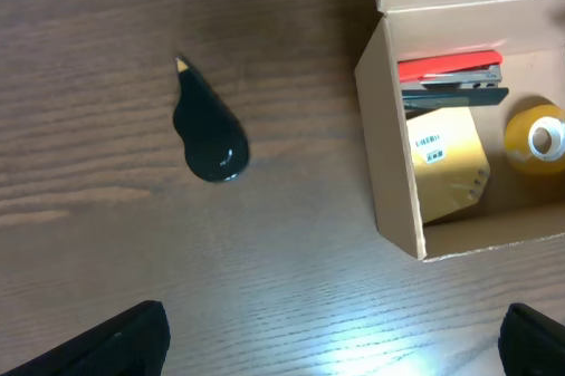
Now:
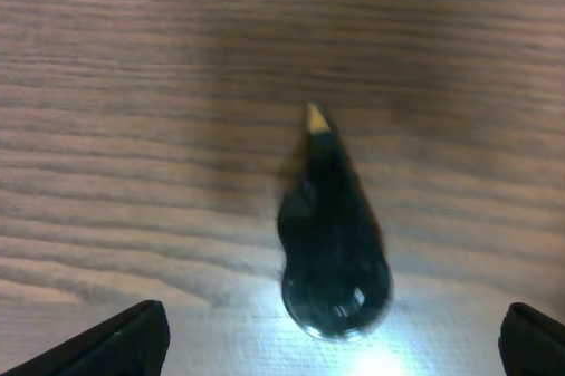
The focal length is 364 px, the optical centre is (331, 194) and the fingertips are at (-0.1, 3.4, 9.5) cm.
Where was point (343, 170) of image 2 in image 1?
[207, 94]
